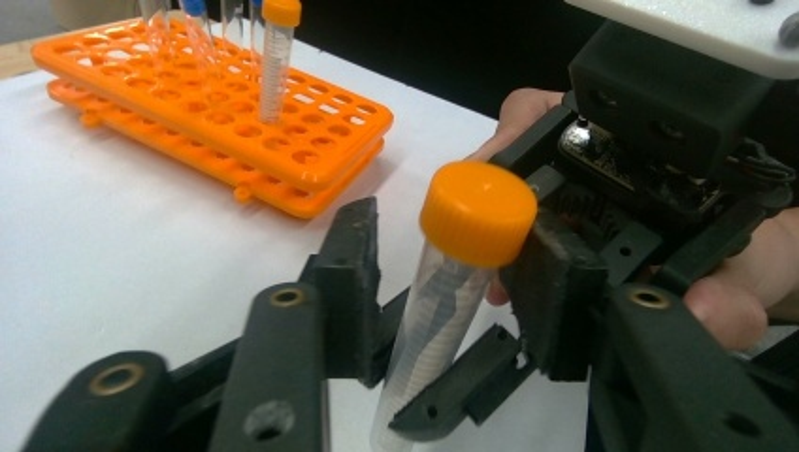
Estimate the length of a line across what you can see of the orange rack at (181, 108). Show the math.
Real span ≈ 24.9 cm
Edge pixels: (40, 41), (359, 172)
Span in the image = sqrt((359 - 40)^2 + (172 - 41)^2) = 345 px
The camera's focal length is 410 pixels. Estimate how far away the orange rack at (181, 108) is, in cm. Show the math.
Depth = focal length * real span / span in the image = 410 * 24.9 / 345 = 29.6 cm
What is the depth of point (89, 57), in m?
0.300
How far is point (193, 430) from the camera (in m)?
0.063
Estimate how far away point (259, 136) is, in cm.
26.9
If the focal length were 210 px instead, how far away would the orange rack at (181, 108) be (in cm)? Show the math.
Depth = focal length * real span / span in the image = 210 * 24.9 / 345 = 15.2 cm
